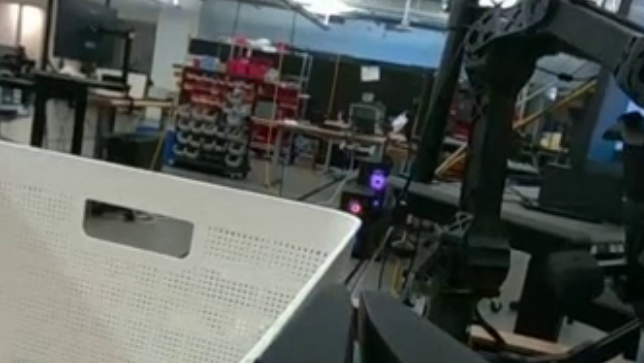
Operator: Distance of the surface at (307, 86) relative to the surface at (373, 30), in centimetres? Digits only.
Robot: 71.3
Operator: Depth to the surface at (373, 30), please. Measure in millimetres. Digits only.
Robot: 5166
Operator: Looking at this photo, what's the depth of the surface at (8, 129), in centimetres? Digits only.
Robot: 364.7
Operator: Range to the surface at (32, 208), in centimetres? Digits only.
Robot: 43.0
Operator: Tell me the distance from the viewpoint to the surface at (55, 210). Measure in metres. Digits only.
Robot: 0.425
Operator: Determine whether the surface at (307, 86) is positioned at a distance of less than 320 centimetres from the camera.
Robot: No.
